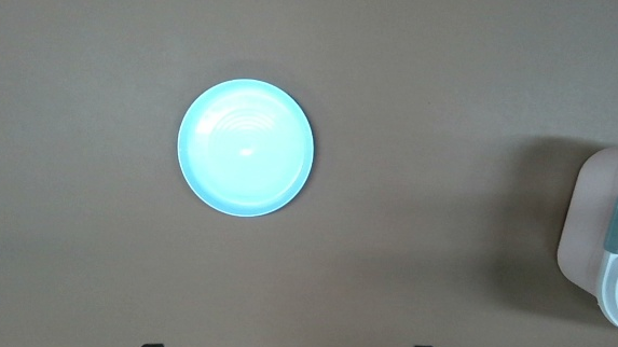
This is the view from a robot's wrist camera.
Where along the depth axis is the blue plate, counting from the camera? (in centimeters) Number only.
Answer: 57.4
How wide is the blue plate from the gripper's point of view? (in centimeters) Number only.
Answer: 18.4
